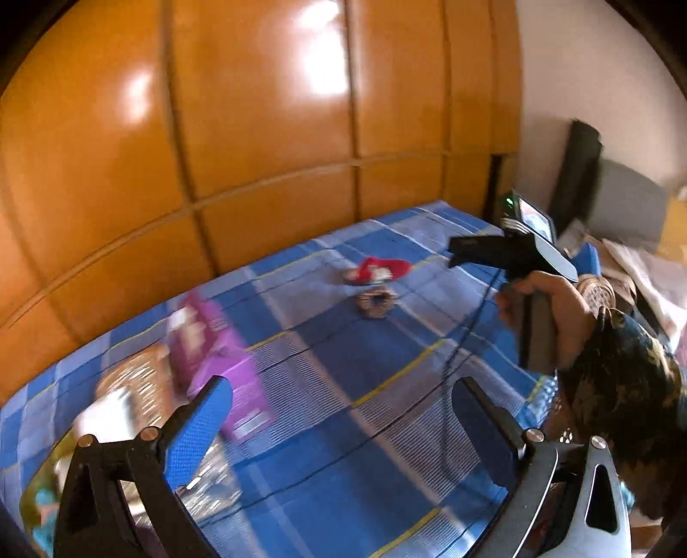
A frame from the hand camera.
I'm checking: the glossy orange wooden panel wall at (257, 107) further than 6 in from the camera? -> yes
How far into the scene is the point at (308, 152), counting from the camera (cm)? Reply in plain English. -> Relative to the camera, the point at (308, 152) sits at a depth of 50.5 cm.
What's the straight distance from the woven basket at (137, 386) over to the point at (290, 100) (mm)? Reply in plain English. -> Between the woven basket at (137, 386) and the point at (290, 100), the distance is 543 mm.
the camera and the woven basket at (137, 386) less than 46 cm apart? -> yes
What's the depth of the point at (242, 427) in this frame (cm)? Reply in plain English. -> Measured from the camera, the point at (242, 427) is 24.5 cm away.
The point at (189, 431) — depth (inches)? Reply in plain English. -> From where the picture was taken, the point at (189, 431) is about 2.7 in away.
